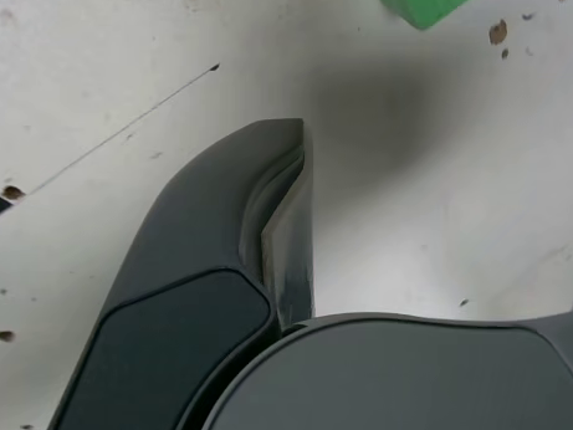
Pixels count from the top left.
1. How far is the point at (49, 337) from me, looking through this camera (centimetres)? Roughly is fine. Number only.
29
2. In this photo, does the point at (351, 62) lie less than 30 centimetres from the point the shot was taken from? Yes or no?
yes
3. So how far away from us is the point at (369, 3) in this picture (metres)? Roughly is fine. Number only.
0.22
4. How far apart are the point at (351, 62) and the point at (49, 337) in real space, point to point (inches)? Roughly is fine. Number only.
9
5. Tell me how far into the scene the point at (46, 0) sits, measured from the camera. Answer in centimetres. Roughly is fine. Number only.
18
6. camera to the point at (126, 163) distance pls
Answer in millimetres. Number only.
233
